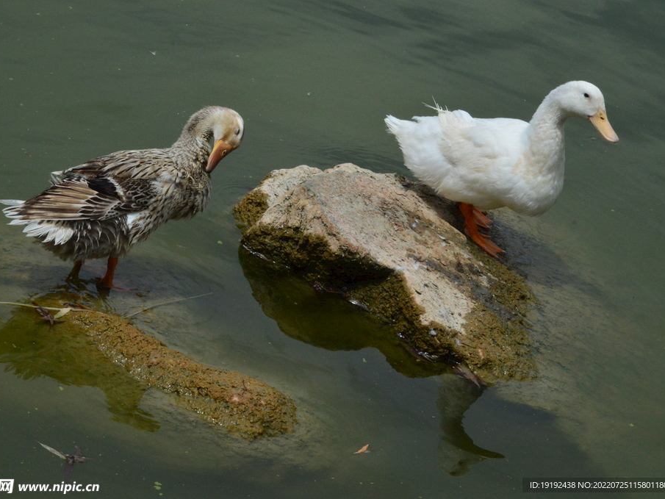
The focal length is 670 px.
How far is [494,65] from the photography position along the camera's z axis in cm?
917

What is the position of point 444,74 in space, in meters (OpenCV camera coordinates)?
(1.47, -2.28, 8.72)

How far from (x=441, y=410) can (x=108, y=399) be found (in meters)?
2.08

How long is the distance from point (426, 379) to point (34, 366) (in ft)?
8.13

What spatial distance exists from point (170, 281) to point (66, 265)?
2.49ft

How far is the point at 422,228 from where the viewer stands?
544 centimetres

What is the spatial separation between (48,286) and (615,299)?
181 inches

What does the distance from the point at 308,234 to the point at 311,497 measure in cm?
211

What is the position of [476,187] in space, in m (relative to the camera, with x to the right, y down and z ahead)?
(1.19, -0.52, 5.54)

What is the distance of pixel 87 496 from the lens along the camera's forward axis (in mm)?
3188

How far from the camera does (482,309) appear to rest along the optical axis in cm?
488

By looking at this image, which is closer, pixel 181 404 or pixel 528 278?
pixel 181 404

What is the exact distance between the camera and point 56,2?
8.16 meters

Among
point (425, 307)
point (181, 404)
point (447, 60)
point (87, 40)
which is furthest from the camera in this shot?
point (447, 60)

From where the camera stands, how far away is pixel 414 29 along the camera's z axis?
9.59 meters

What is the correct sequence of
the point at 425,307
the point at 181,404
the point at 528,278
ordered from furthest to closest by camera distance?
1. the point at 528,278
2. the point at 425,307
3. the point at 181,404

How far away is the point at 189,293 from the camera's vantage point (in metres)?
4.87

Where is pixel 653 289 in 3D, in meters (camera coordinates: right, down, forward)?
(2.92, 0.37, 6.12)

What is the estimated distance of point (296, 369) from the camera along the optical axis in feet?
14.6

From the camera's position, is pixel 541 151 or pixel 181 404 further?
pixel 541 151

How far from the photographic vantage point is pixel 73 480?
10.6 ft

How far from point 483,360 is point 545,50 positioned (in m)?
6.50

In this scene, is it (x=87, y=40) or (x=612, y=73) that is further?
(x=612, y=73)
